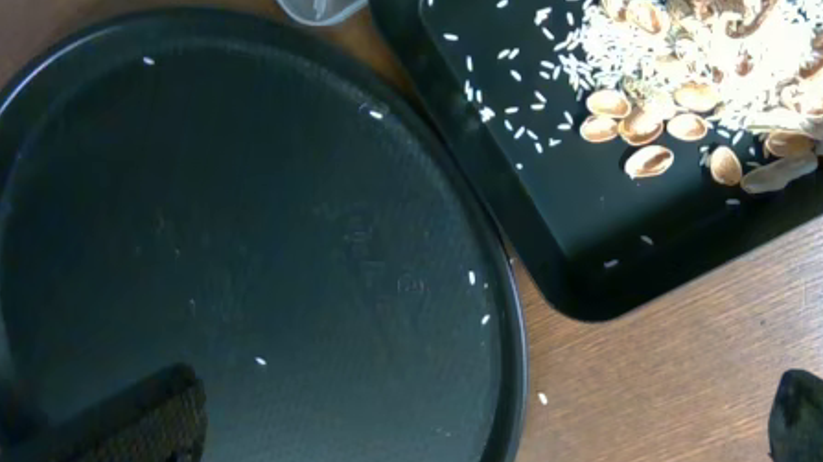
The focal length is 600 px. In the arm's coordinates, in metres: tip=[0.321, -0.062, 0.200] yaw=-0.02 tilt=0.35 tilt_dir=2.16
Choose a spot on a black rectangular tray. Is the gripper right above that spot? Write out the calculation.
Black rectangular tray: at (582, 218)
Spot straight below the gripper: (573, 194)
Offset right in the image ≈ 0.005 m
Offset up in the image ≈ -0.012 m
Image right, in the arm's axes = (cos(yaw), sin(yaw)) = (cos(-0.02), sin(-0.02)) = (1.000, -0.020)
Image up, in the arm's axes = (-sin(yaw), cos(yaw)) = (0.020, 1.000)
Move = offset right * image right + offset up * image up = 0.005 * (1.000, -0.020) + (-0.012) * (0.020, 1.000) = (0.005, -0.012) m
New position = tip + move = (0.321, -0.062) + (0.005, -0.012) = (0.326, -0.074) m
Distance to move = sqrt(0.005^2 + (-0.012)^2) = 0.013 m
Lined up (within 0.02 m)? 0.013 < 0.02, so yes
